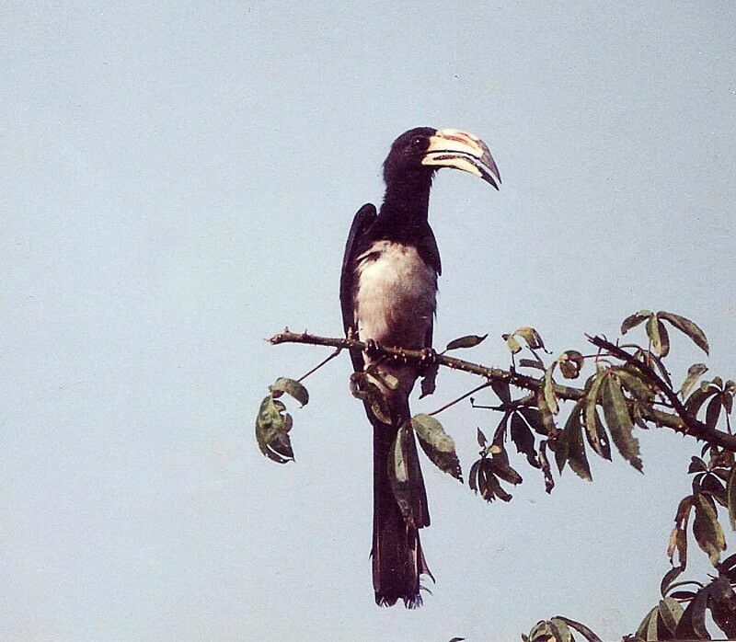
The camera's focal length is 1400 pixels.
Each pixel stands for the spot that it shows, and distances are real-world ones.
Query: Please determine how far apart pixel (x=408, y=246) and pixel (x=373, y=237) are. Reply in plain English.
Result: roughly 0.06m
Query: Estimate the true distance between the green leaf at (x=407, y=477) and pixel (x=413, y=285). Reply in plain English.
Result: I get 0.64m.
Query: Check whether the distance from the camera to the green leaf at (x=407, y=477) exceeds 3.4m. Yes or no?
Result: no
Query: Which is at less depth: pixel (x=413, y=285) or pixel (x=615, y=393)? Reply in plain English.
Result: Pixel (x=615, y=393) is nearer the lens.
